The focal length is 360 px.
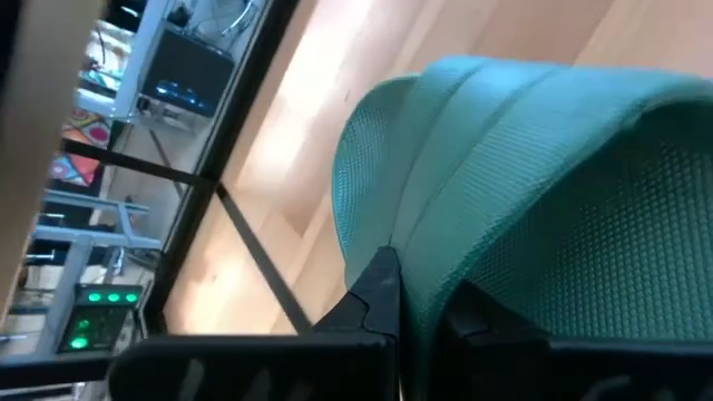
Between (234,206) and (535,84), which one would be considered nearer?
(535,84)

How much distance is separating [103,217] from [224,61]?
198.4 centimetres

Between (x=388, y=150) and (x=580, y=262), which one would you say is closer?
(x=580, y=262)

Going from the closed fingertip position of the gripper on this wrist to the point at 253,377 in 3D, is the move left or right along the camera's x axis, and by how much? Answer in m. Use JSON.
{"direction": "left", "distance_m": 0.021}

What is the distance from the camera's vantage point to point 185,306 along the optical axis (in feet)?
1.025

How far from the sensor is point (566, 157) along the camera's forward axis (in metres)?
0.069

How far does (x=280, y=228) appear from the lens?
0.795 feet

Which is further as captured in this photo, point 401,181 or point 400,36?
point 400,36

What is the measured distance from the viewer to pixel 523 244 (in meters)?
0.112

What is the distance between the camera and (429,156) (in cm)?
10.2

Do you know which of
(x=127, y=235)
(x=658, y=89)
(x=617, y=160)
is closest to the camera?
(x=658, y=89)

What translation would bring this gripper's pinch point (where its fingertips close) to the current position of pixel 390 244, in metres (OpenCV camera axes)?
(-0.001, -0.007, -0.001)

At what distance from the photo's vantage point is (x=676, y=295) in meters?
0.096

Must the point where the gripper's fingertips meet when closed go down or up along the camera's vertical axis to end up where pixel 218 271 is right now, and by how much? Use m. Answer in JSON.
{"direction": "down", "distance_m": 0.034}

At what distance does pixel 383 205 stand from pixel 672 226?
0.268 ft

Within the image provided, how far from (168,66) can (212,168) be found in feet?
8.668

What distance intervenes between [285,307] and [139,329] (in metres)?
0.209

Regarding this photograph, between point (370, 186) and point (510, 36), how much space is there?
94 millimetres

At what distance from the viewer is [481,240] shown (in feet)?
0.239

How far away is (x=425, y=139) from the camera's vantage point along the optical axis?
0.110 m

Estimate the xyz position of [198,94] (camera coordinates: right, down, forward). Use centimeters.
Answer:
(-120.5, -82.6, 268.4)

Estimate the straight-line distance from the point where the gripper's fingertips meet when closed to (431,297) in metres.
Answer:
0.038

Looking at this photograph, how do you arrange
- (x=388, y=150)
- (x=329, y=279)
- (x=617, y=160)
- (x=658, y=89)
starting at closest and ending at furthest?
(x=658, y=89) < (x=617, y=160) < (x=388, y=150) < (x=329, y=279)

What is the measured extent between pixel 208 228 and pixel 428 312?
28.3 centimetres

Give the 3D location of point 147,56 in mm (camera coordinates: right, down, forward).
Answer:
(-1471, -1028, 2476)

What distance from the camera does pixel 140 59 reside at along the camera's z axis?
2.564 metres

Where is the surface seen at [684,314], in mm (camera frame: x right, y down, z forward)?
(86, 29, 95)
